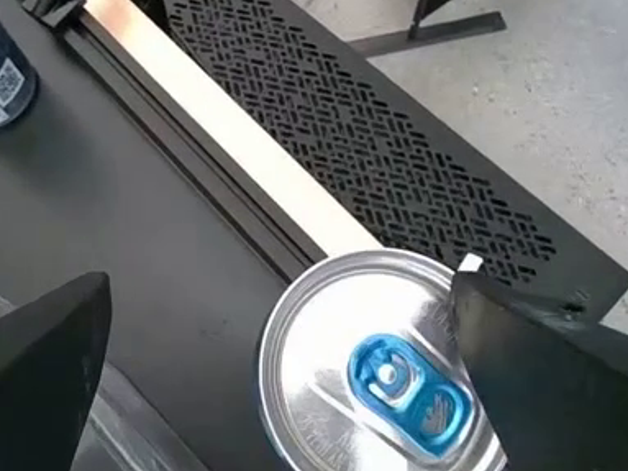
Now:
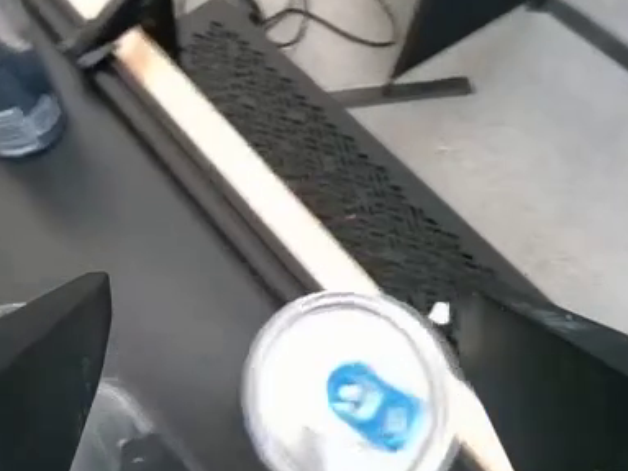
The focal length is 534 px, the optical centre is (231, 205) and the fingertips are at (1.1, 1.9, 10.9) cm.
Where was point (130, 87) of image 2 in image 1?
[104, 46]
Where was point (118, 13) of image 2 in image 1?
out of view
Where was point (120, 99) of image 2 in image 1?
[94, 59]
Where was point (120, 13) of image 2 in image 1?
out of view
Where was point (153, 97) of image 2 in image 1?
[130, 55]
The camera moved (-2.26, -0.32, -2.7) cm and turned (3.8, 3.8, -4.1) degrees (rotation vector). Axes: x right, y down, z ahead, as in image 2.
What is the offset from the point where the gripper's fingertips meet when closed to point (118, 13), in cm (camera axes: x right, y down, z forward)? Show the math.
Match in image 1: out of view, so can't triangulate
Estimated depth ≈ 30.8 cm
Right of the camera = (x − centre x) × depth / focal length = (118 − 231) × 30.8 / 534 = -6.5 cm
Down from the camera = (y − centre y) × depth / focal length = (13 − 205) × 30.8 / 534 = -11.1 cm
From the fingertips = (right, down, depth) − fingertips = (-6.5, -11.1, 30.8) − (1.1, 1.9, 10.9) = (-7.6, -13.0, 19.9) cm
Is that point where the fingertips would close? no
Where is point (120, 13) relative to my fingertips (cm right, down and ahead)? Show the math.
Match in image 1: out of view, so can't triangulate
Estimated depth ≈ 30.9 cm
Right of the camera = (x − centre x) × depth / focal length = (120 − 231) × 30.9 / 534 = -6.4 cm
Down from the camera = (y − centre y) × depth / focal length = (13 − 205) × 30.9 / 534 = -11.1 cm
From the fingertips = (right, down, depth) − fingertips = (-6.4, -11.1, 30.9) − (1.1, 1.9, 10.9) = (-7.5, -13.0, 20.0) cm
Is that point where the fingertips would close? no
